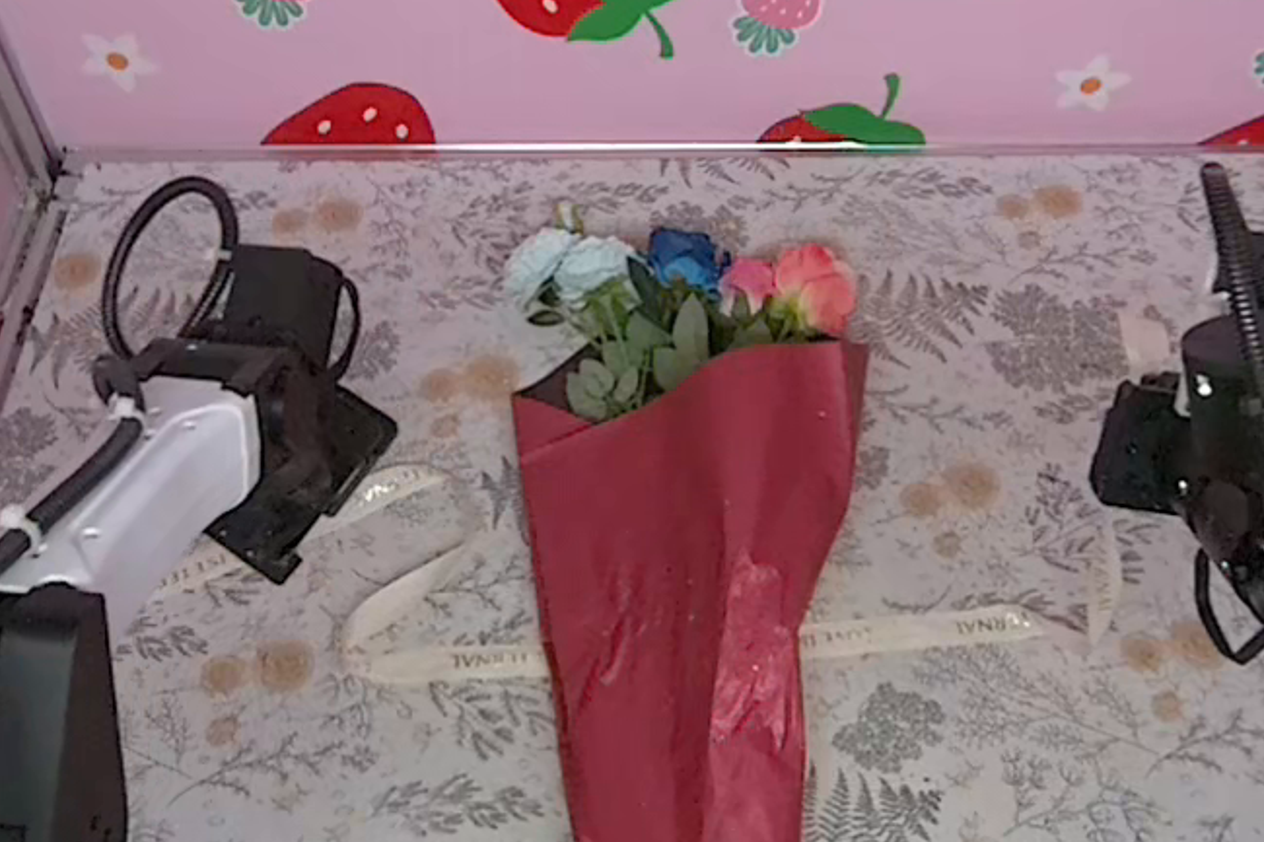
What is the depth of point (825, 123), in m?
1.252
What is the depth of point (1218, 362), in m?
0.582
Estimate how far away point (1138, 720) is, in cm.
92.1
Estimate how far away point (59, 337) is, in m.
1.125
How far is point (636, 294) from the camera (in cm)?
107.6
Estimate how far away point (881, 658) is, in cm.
94.8
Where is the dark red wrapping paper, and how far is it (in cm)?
(691, 535), 92.8 cm
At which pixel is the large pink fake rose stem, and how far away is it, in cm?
(815, 290), 109.4 cm
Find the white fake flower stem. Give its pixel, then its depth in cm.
(562, 265), 108.9 cm
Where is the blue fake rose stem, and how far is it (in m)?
(689, 257), 1.080 m
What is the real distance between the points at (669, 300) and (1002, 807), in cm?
42.7
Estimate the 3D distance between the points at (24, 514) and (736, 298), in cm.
65.3
